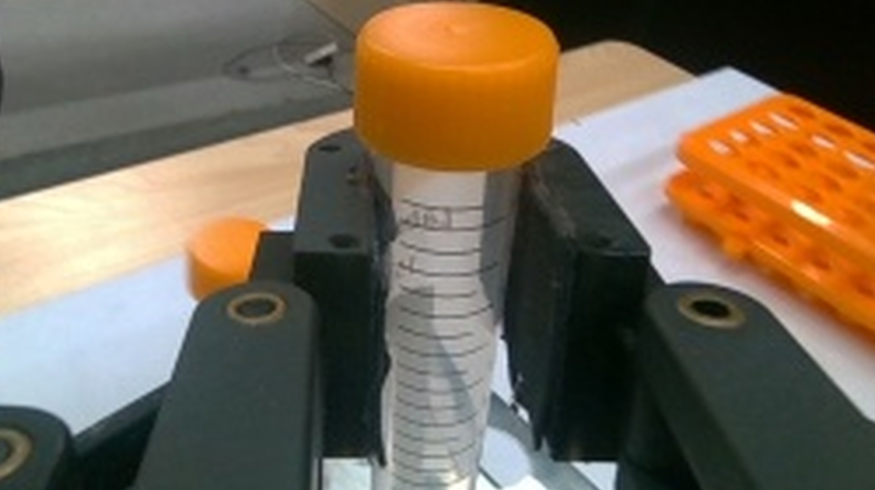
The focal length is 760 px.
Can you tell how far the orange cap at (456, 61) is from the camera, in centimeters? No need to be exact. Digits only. 8
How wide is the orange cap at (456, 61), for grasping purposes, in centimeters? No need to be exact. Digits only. 2
